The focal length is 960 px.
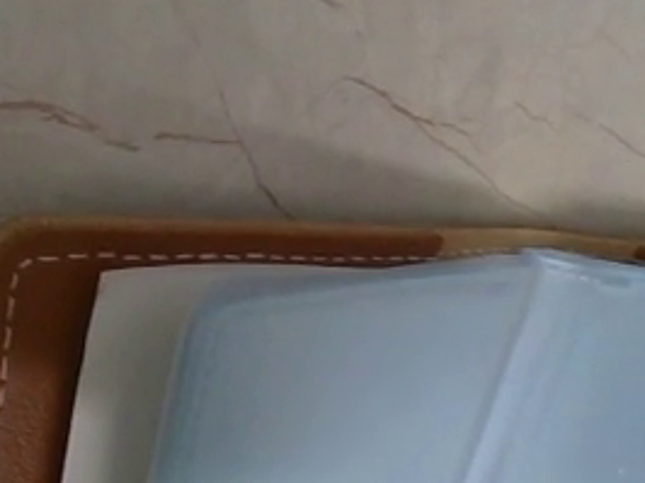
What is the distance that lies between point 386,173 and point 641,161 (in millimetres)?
49

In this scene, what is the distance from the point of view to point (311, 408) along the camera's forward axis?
107 mm

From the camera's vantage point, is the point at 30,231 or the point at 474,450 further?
the point at 474,450

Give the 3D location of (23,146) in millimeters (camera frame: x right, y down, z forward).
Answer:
(-28, -9, 89)

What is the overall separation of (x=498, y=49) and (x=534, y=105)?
0.011 metres

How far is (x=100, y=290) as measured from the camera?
87mm

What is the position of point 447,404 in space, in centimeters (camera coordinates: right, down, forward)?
(1.6, 2.1, 12.5)

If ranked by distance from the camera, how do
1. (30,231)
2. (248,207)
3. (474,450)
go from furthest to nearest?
(474,450) → (248,207) → (30,231)

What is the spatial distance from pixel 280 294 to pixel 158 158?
0.061 ft

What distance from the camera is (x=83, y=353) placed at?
8.9 centimetres

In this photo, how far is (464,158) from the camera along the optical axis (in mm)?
125

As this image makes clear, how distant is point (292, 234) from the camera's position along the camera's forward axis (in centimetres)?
10.3

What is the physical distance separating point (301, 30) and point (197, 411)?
4.1 centimetres

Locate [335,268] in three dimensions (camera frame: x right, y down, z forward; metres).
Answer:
(0.001, 0.003, 0.108)

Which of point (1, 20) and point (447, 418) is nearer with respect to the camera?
point (1, 20)

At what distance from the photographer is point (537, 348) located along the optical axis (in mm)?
133

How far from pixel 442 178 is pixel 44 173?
5.3cm

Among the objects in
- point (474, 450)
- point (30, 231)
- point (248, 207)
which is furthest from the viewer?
point (474, 450)

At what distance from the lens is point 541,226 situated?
0.459ft

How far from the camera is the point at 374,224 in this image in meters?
0.116

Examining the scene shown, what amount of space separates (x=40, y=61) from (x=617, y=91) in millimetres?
83

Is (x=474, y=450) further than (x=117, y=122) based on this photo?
Yes

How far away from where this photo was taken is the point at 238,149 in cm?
10.4
